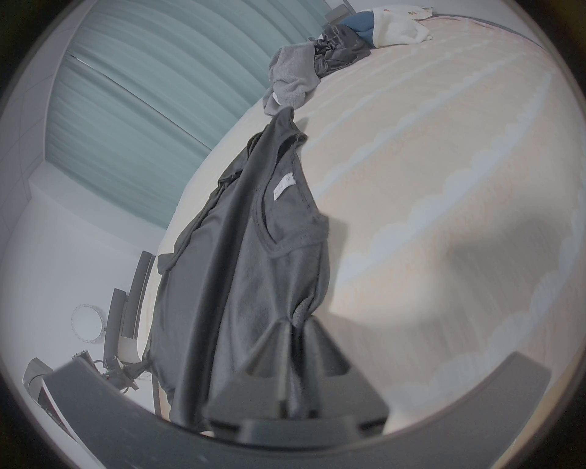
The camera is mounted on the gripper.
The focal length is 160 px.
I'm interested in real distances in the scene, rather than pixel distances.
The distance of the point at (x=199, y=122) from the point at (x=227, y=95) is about 360 mm.
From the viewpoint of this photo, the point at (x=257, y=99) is 1088 mm away.
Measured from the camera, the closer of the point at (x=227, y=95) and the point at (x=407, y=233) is the point at (x=407, y=233).
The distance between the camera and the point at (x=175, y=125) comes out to 1080 mm.
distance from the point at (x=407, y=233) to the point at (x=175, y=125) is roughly 1842 mm
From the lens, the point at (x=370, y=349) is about 63 mm away.
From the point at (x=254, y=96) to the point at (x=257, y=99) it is 39 mm.
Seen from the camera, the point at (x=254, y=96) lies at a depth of 1065 mm.
